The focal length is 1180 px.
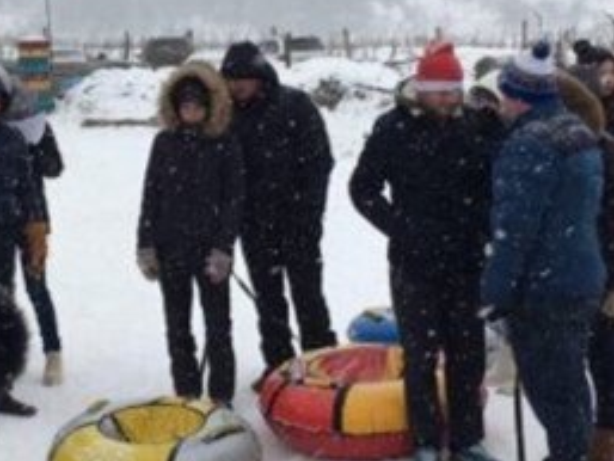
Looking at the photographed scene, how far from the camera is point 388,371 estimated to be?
6128mm

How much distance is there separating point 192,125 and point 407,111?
1.19m

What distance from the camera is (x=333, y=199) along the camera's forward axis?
44.1 feet

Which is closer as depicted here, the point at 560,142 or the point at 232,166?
the point at 560,142

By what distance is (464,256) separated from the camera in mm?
5167

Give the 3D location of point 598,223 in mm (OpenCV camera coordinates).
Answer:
(1212, -38, 5070)

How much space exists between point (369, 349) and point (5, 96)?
7.57 ft

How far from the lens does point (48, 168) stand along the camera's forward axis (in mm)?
6844

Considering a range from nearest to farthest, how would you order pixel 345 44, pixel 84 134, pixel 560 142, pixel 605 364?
pixel 560 142, pixel 605 364, pixel 84 134, pixel 345 44

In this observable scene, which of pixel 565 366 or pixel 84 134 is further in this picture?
pixel 84 134

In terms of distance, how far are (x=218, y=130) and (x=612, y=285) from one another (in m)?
1.98

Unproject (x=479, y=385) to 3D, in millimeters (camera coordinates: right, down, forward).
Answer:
(753, 677, 5390)

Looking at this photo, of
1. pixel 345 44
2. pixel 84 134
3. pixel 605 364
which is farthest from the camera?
pixel 345 44

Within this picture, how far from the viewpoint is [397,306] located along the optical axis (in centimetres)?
530

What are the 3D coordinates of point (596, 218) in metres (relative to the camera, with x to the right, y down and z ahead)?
(1.13, -0.05, 4.75)

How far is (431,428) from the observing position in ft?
17.6

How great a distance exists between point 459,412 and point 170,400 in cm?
133

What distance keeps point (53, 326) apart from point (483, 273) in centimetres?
306

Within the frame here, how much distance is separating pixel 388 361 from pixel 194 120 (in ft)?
5.25

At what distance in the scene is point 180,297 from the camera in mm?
6062

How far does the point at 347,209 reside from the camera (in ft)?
41.7

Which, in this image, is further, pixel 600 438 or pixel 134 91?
pixel 134 91

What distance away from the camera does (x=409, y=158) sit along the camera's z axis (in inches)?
201
